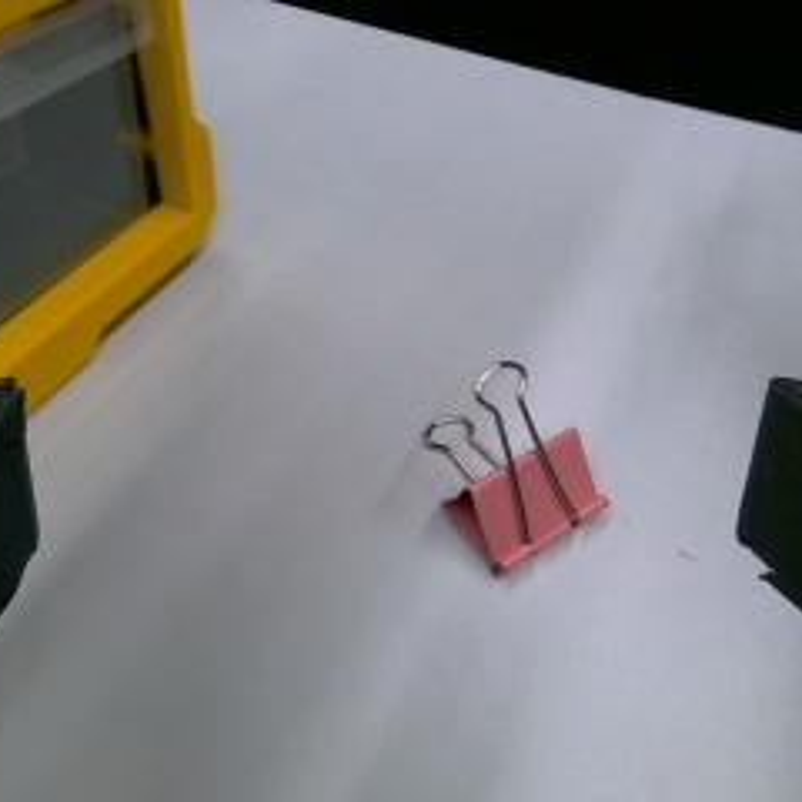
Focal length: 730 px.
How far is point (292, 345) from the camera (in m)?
0.264
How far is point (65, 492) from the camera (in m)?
0.220
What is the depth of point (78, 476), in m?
0.223
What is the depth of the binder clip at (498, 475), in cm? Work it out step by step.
Physical size ≈ 3.6 cm
Edge pixels: (449, 516), (543, 440)
Apparent size = √((543 − 449)² + (516 − 440)²) = 121 px
Distance = focal length × physical size / apparent size = 730 × 3.6 / 121 = 21.7 cm
